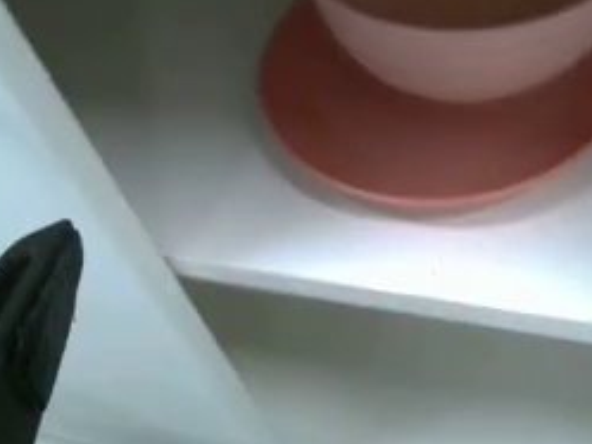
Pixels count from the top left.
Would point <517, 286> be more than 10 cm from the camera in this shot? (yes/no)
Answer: Yes
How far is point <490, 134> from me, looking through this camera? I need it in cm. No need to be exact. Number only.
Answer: 29
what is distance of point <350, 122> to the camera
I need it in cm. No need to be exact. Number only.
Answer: 31
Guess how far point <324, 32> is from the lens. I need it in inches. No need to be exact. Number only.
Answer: 13
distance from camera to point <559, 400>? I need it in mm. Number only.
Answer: 501
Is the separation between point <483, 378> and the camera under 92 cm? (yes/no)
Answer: Yes
